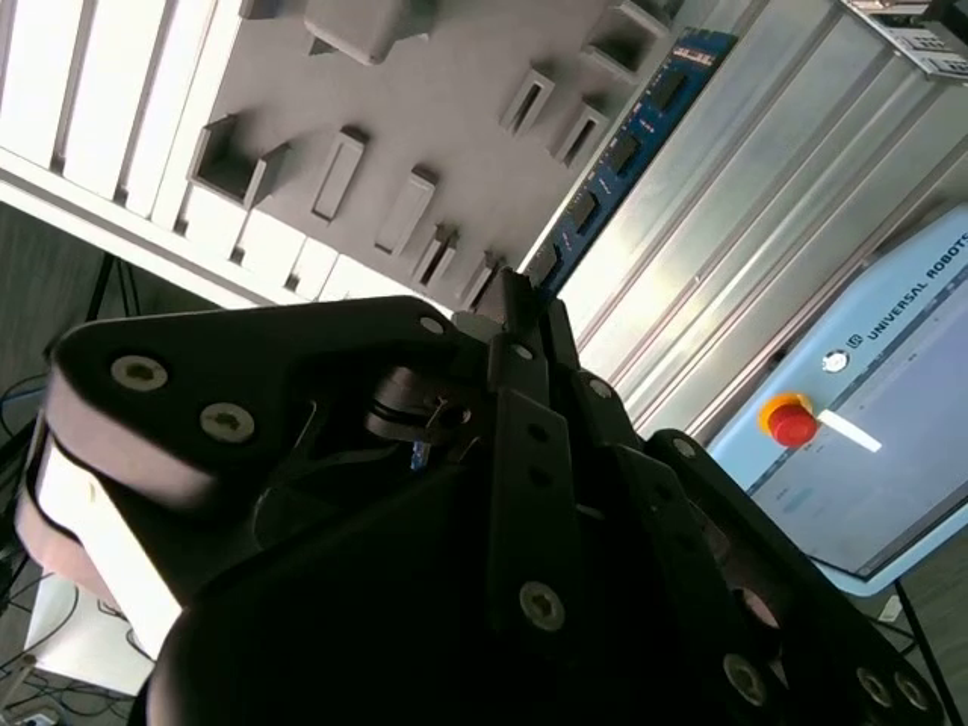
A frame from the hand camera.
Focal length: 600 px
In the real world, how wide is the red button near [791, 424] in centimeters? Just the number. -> 2.9
